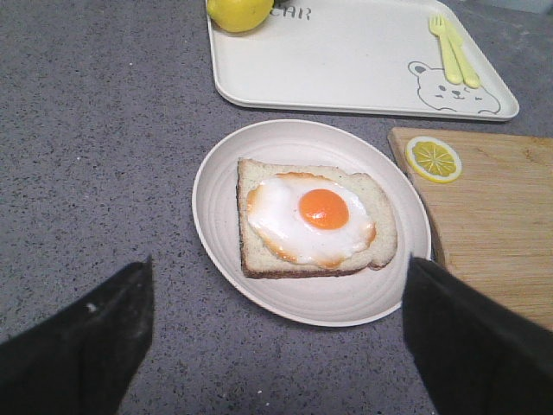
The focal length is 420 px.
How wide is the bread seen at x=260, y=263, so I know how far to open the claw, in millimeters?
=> I'd estimate 134 mm.
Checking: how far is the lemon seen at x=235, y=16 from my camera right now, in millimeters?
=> It's roughly 477 mm from the lens.
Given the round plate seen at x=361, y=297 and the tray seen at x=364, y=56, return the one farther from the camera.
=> Farther: the tray
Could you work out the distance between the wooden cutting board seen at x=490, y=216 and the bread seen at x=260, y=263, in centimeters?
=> About 23 cm apart.
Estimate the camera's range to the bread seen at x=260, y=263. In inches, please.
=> I'd estimate 12 in.
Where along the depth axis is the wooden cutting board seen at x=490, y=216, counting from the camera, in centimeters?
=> That's 40 cm.
